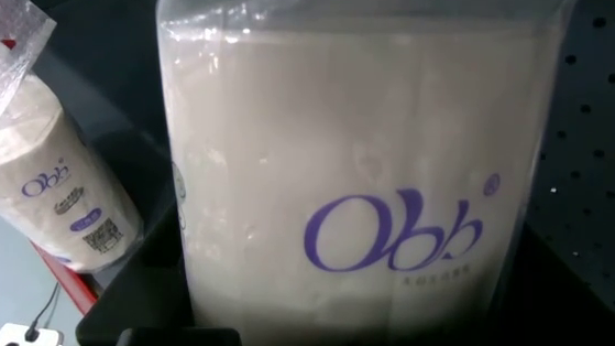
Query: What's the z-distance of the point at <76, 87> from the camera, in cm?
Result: 47.9cm
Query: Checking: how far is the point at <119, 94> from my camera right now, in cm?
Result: 47.2cm
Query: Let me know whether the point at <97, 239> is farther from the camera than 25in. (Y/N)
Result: N
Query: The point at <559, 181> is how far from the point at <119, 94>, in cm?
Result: 49.6cm
